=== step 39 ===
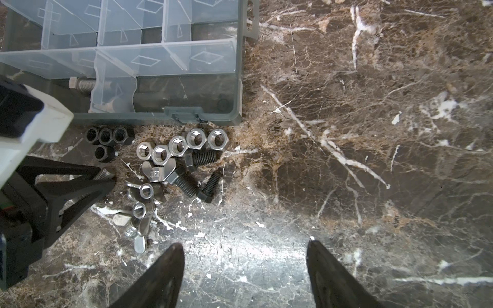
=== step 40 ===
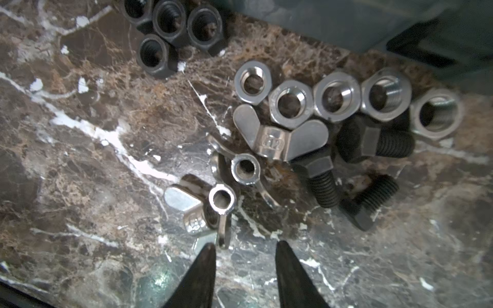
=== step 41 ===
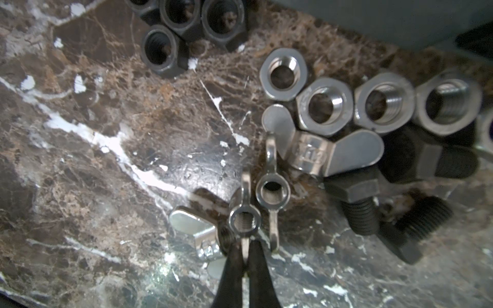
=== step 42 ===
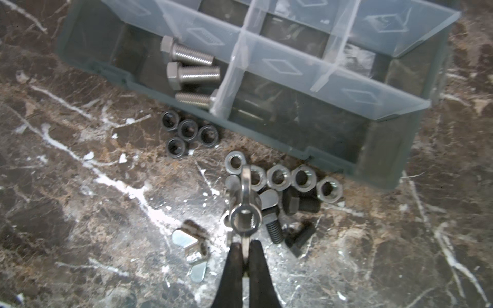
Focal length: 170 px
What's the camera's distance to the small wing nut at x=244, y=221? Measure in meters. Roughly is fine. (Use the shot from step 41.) Around 0.09 meters.
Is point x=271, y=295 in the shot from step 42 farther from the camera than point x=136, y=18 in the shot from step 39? No.
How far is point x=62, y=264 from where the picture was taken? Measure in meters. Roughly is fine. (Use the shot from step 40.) Around 0.15 meters.
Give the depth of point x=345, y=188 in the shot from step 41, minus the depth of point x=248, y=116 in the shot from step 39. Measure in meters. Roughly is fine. -0.13 meters.
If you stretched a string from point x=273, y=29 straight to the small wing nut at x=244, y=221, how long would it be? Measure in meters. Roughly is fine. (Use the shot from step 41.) Around 0.09 meters.
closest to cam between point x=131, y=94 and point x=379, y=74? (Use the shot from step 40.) Point x=379, y=74.
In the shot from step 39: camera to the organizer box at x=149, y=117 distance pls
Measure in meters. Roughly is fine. Around 0.18 meters.
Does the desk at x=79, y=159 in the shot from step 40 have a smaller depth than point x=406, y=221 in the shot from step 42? Yes.
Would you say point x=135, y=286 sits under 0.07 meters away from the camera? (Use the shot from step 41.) No.
